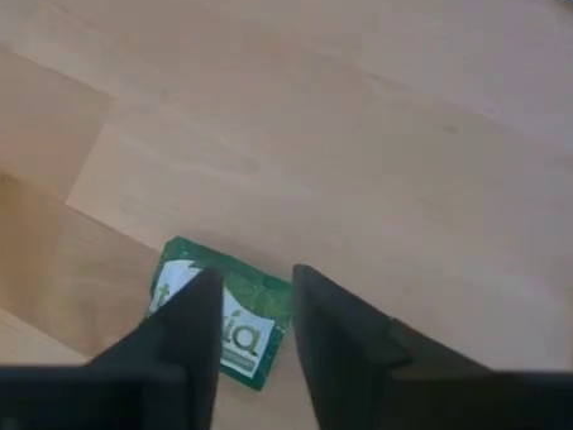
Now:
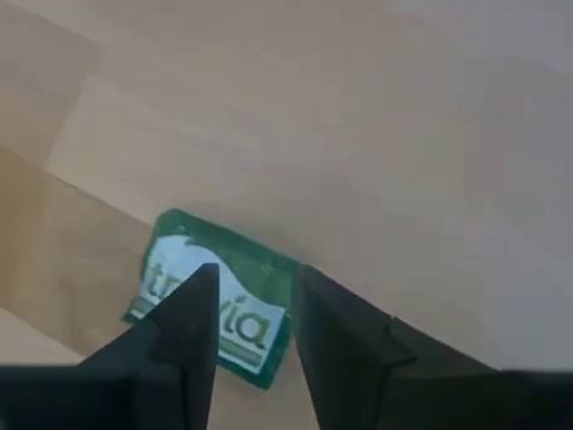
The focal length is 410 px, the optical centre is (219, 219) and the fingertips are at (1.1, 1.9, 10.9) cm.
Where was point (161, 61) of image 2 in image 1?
[164, 111]
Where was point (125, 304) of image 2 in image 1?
[137, 319]
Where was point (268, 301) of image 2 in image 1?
[260, 315]
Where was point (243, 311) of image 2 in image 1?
[238, 324]
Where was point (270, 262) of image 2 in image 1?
[261, 282]
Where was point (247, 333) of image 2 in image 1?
[242, 342]
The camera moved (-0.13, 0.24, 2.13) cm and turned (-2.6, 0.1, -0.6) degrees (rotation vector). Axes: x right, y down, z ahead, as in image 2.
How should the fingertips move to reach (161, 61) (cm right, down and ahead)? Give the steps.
Match in image 1: (164, 111)
Lens distortion: small
With the camera's turn undone = (164, 111) rotated by (2.6, -0.1, 0.6) degrees = (164, 90)
Disparity in y = 90 - 61 = 29 px
Pixels from centre = 90 - 219 = -129 px
Depth = (focal length * move down - pixels from centre * move ahead) / disparity = (410 * 0.24 - (-129) * 2.13) / 29 = (98.4 - (-274.77)) / 29 = 373.17 / 29 = 12.9 cm
Right of the camera = (x - centre x) * depth / focal length = (161 - 219) * 12.9 / 410 = -1.8 cm
Down from the camera = (y - centre y) * depth / focal length = (61 - 219) * 12.9 / 410 = -5.0 cm
From the fingertips = (right, down, depth) - fingertips = (-1.8, -5.0, 12.9) - (1.1, 1.9, 10.9) = (-2.9, -6.9, 2.0) cm
Would closing now pinch that exact spot? no
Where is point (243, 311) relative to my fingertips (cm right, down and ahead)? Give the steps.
Match in image 1: (238, 324)
Lens distortion: small
With the camera's turn undone = (238, 324) rotated by (2.6, -0.1, 0.6) degrees = (236, 305)
Disparity in x = 236 - 243 = -7 px, too small to triangulate
Depth by eye ~ 11.5 cm
Right of the camera = (x - centre x) * depth / focal length = (243 - 219) * 11.5 / 410 = 0.7 cm
Down from the camera = (y - centre y) * depth / focal length = (311 - 219) * 11.5 / 410 = 2.6 cm
From the fingertips = (right, down, depth) - fingertips = (0.7, 2.6, 11.5) - (1.1, 1.9, 10.9) = (-0.4, 0.7, 0.6) cm
Would closing now pinch that exact spot? yes
